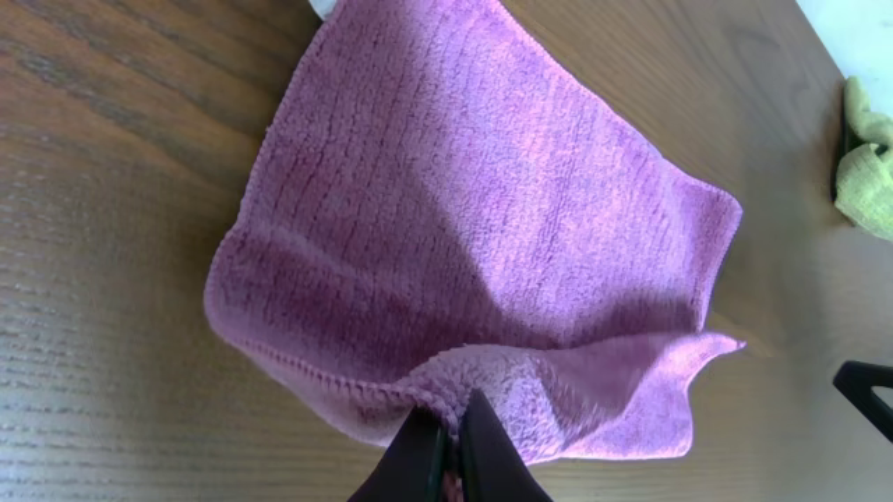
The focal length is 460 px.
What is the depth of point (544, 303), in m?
0.238
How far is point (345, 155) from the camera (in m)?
0.176
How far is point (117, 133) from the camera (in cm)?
13.5
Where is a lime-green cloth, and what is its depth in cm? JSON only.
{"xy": [863, 202], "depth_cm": 49.5}
